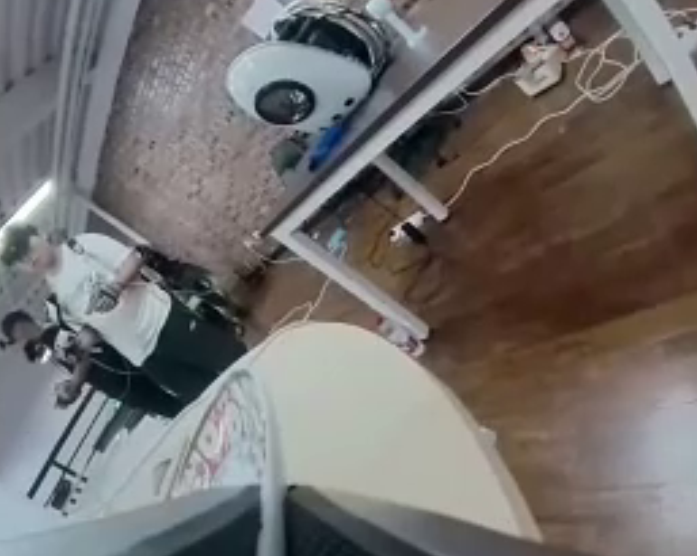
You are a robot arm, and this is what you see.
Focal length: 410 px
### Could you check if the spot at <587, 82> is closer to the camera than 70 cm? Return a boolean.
false

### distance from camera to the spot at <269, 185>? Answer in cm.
Somewhere near 347 cm.

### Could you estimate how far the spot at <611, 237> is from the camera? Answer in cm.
The spot at <611, 237> sits about 107 cm away.

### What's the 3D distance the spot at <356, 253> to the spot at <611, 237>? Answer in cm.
It comes to 154 cm.

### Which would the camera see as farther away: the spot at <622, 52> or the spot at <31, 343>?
My answer is the spot at <31, 343>.

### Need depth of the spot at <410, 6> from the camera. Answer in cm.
It's roughly 215 cm from the lens.

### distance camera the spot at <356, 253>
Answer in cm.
Approximately 245 cm.

